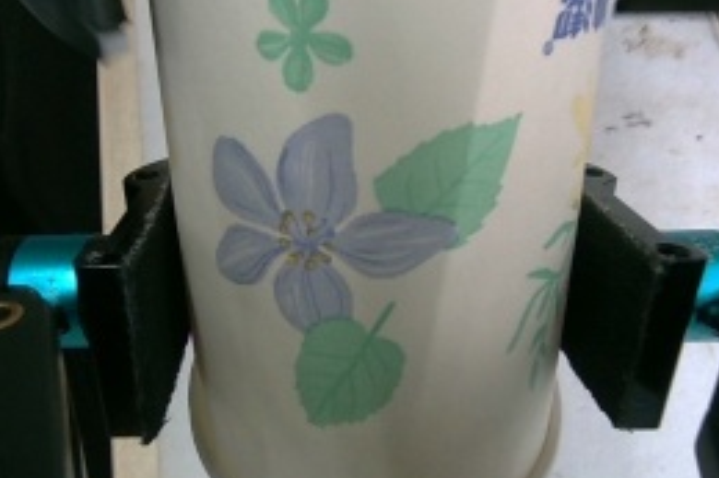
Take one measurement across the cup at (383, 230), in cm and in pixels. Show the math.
Actual span ≈ 5.4 cm
Edge pixels: (181, 230), (573, 230)
Apparent span = 573 - 181 = 392 px
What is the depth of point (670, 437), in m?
0.17
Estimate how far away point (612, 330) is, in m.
0.09
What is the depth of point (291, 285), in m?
0.08
